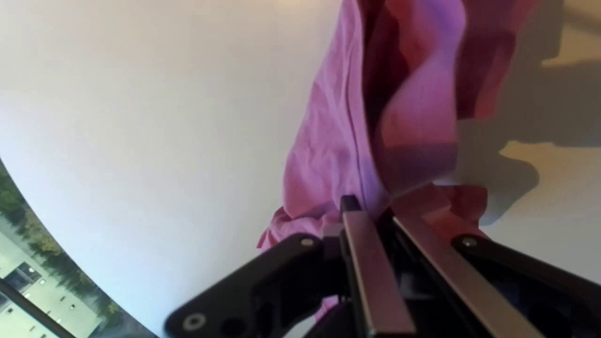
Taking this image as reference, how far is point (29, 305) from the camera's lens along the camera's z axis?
4.602 feet

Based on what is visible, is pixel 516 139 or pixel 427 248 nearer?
pixel 427 248

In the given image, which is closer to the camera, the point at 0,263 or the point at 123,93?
the point at 123,93

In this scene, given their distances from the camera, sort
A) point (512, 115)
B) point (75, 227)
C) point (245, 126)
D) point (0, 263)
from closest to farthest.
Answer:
point (512, 115)
point (245, 126)
point (75, 227)
point (0, 263)

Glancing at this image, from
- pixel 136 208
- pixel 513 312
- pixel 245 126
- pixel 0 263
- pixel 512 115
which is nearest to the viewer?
pixel 513 312

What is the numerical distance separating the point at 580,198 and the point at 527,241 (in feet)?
0.181

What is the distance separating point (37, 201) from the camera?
1.738ft

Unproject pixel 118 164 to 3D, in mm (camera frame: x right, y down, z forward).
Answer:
(-217, -8, 406)

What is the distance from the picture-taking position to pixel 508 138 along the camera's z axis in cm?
24.3

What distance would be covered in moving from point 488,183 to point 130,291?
1.995ft

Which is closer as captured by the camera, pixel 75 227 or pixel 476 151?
pixel 476 151

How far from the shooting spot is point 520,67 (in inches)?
8.45

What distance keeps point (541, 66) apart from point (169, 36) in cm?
26.9

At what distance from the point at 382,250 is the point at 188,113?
26.7 centimetres

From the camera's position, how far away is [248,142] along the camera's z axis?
32.4 centimetres

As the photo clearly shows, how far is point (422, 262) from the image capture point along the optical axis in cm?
10.8

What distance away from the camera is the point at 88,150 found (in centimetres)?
41.0

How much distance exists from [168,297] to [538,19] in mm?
607

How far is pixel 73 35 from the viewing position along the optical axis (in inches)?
12.36

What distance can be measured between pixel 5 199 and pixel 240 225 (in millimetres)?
3670

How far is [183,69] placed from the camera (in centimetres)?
29.7

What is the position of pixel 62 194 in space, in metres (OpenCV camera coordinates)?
(-0.343, 0.034, 0.493)

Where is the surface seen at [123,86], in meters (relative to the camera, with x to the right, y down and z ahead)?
(-0.172, -0.081, 0.331)
